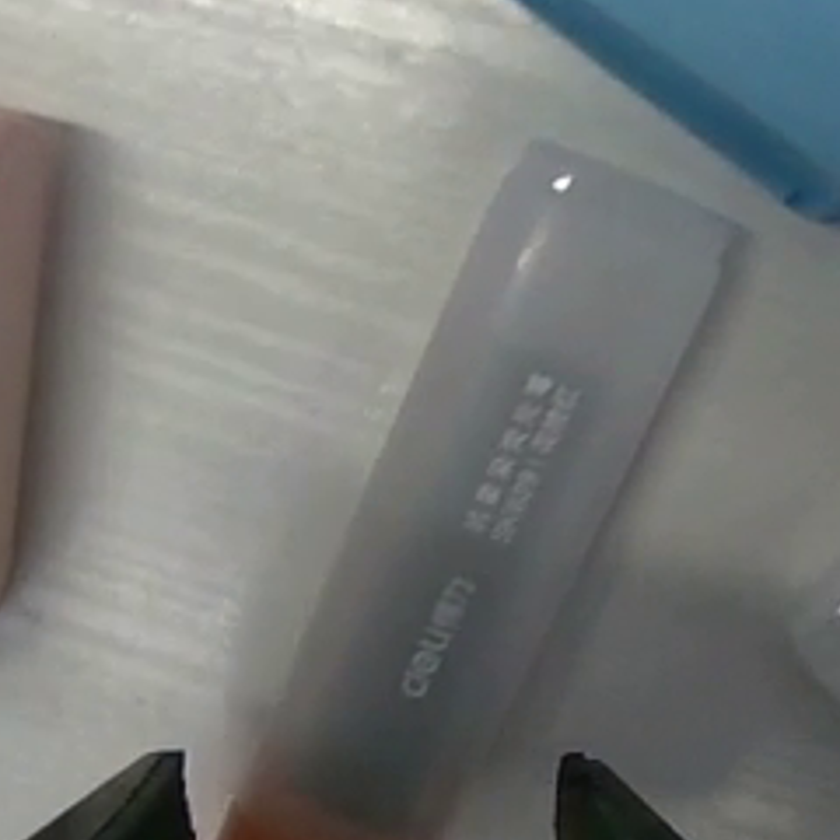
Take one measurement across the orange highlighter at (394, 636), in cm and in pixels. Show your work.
Physical size ≈ 2.3 cm
Opposite edges: (319, 603), (517, 692)
Size in the image = √((517 - 319)² + (692 - 603)²) = 217 px
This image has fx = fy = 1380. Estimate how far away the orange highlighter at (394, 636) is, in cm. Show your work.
Distance from the camera = focal length · physical size / size in the image = 1380 · 2.3 / 217 = 14.6 cm
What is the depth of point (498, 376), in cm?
14.0
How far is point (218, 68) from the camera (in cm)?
13.9
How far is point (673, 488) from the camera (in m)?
0.149
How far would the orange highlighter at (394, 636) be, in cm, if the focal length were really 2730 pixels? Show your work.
Distance from the camera = focal length · physical size / size in the image = 2730 · 2.3 / 217 = 28.9 cm
